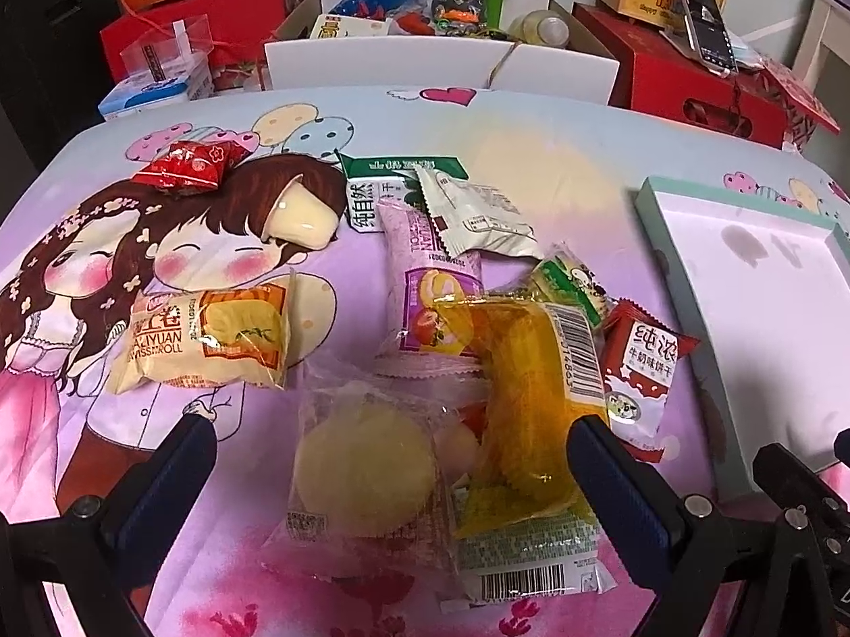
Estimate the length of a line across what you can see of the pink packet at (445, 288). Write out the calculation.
True span ≈ 4.5 cm
Edges: (391, 288), (482, 288)
Span in pixels = 482 - 391 = 91 px
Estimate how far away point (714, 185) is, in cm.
30.4
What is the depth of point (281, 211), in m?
0.24
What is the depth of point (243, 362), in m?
0.19
